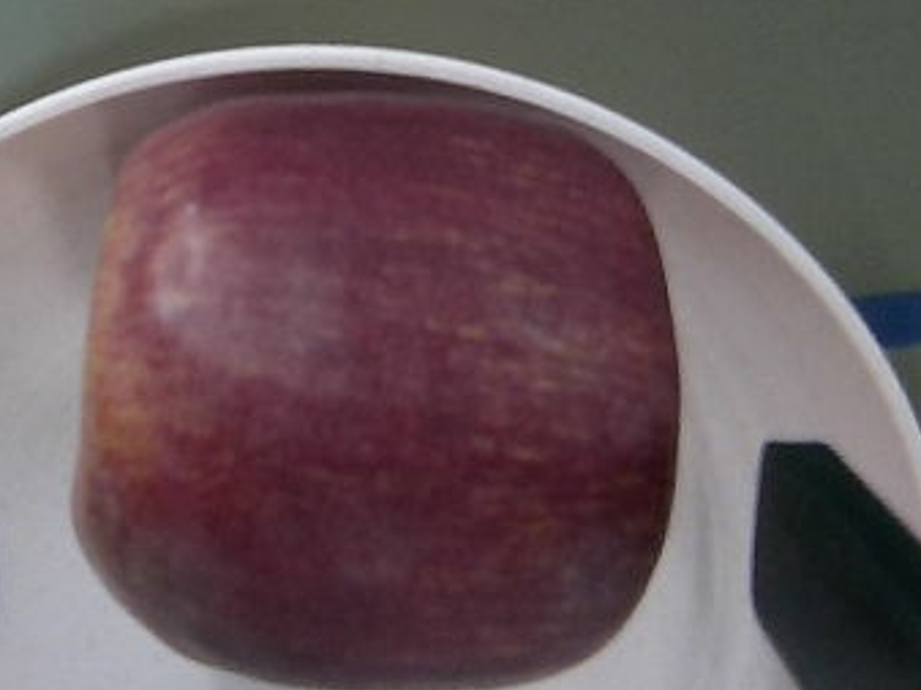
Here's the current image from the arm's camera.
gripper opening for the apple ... 6.4 centimeters.
